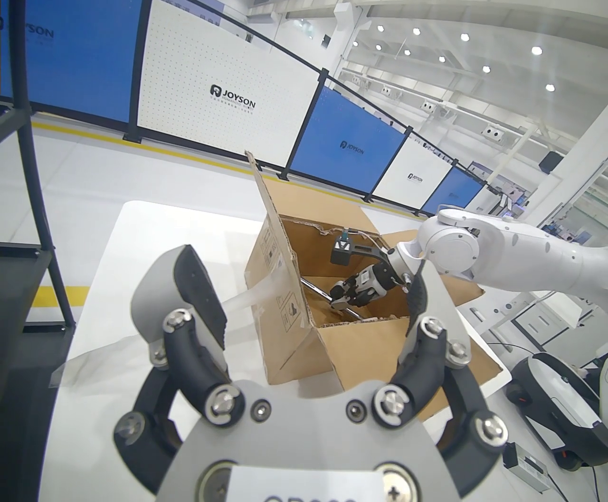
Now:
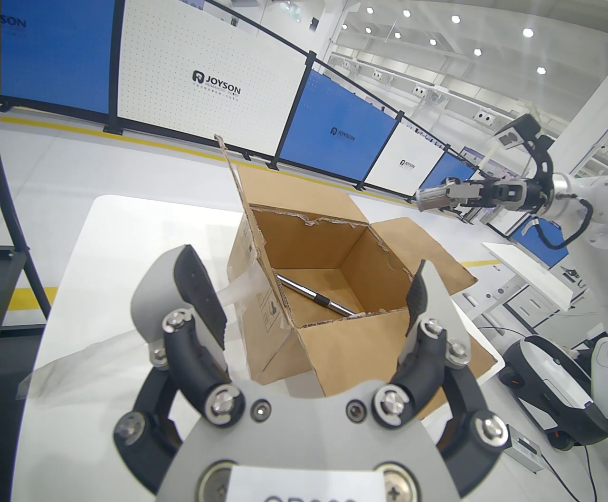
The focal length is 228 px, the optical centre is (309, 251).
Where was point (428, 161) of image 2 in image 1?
[436, 175]
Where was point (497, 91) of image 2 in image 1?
[505, 107]
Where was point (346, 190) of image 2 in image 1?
[355, 202]
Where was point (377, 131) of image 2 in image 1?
[385, 145]
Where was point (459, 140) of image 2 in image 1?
[467, 155]
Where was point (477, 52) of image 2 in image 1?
[485, 69]
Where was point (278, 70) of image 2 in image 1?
[292, 85]
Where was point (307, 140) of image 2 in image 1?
[317, 153]
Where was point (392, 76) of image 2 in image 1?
[401, 92]
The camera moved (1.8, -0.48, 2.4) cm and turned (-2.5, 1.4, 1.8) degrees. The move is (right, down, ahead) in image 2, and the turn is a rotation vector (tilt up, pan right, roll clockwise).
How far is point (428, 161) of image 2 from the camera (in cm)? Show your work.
Same point in image 1: (436, 175)
Lens distortion: small
Without the rotation = (436, 175) rotated by (2.5, -1.4, -1.8) degrees = (428, 161)
Parallax in x = 428 - 428 = 0 px, too small to triangulate
Estimated depth: about 353.0 cm
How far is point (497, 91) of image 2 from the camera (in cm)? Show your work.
Same point in image 1: (505, 107)
Lens distortion: too large to triangulate
Estimated depth: about 468.2 cm
